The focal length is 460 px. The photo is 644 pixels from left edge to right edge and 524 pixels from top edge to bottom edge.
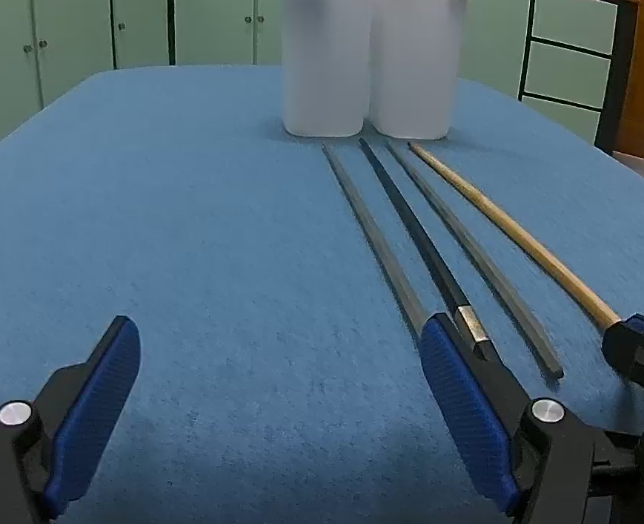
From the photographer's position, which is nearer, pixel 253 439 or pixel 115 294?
pixel 253 439

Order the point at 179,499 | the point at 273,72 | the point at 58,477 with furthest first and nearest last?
the point at 273,72
the point at 179,499
the point at 58,477

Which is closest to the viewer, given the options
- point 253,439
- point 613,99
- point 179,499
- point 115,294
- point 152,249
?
point 179,499

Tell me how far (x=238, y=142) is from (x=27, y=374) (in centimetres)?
23.8

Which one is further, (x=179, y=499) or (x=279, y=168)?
(x=279, y=168)

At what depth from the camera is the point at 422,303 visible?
186 millimetres

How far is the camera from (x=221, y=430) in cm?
13.0

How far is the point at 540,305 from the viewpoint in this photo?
18.9 centimetres

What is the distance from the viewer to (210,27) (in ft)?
6.208

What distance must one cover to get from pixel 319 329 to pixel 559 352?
98 millimetres

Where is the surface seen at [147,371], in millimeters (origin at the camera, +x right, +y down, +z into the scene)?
(-59, 39, 145)

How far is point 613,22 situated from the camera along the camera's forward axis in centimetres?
135.1

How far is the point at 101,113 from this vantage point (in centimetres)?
38.0

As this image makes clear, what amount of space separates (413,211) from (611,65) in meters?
1.805

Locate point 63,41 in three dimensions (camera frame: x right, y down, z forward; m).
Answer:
(-0.955, -0.796, 1.339)

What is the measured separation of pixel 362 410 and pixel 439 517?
44 mm

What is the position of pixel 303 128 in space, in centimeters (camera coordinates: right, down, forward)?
(-1.4, -10.4, 34.6)

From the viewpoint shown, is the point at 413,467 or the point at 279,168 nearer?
the point at 413,467

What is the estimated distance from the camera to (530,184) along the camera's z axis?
0.300 meters

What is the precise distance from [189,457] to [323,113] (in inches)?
11.03

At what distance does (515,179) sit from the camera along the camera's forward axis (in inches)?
12.03

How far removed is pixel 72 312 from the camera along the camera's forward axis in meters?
0.163

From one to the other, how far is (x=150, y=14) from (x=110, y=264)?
2066 mm
